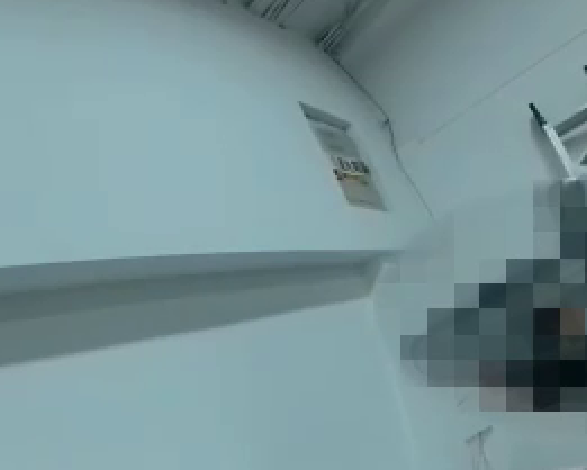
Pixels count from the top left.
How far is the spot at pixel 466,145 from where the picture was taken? About 1.97 m
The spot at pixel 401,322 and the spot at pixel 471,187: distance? About 0.92 m
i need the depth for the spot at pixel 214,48 About 1.37 m
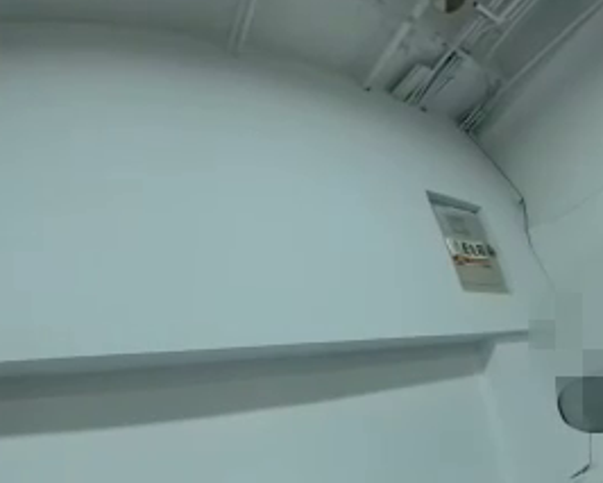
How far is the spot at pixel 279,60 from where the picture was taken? About 1.82 m
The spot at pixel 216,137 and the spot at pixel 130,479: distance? About 1.15 m
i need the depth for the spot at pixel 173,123 About 1.26 m
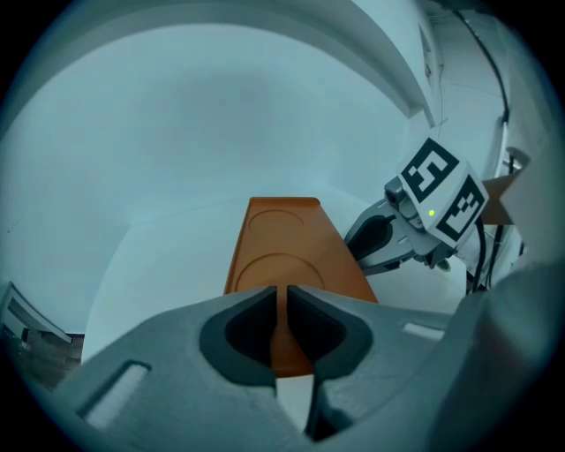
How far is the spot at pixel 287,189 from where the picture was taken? About 0.54 m
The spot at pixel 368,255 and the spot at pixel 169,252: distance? About 0.39 m
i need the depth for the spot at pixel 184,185 About 0.35 m
